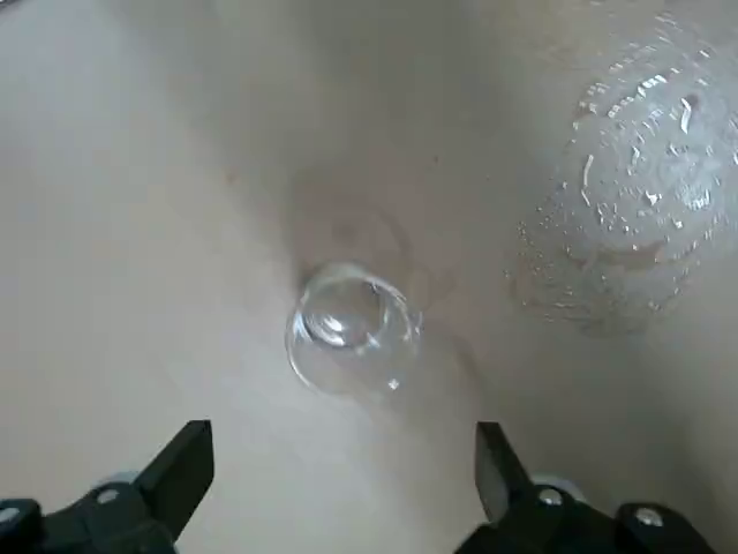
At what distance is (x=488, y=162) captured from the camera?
430mm

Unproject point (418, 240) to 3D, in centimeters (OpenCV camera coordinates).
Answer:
(4.5, -4.1, 43.0)

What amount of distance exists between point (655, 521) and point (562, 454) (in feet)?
1.434

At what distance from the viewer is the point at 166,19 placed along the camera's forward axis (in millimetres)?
381

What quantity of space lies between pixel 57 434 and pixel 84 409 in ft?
0.113

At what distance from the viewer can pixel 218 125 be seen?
39.6 centimetres

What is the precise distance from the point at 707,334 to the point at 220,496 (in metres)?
0.536

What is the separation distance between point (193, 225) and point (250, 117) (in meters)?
0.110

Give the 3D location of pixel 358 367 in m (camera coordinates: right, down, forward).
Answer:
(-0.013, 0.082, 0.437)

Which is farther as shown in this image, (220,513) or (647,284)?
(647,284)

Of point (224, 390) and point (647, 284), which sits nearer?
point (224, 390)

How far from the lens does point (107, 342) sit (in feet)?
1.331

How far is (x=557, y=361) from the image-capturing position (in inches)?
18.19

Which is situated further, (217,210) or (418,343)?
(418,343)

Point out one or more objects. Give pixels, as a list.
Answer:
- beaker [349, 328]

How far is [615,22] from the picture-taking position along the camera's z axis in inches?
16.90

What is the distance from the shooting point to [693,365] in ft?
1.583

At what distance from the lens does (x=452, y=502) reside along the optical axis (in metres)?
0.466
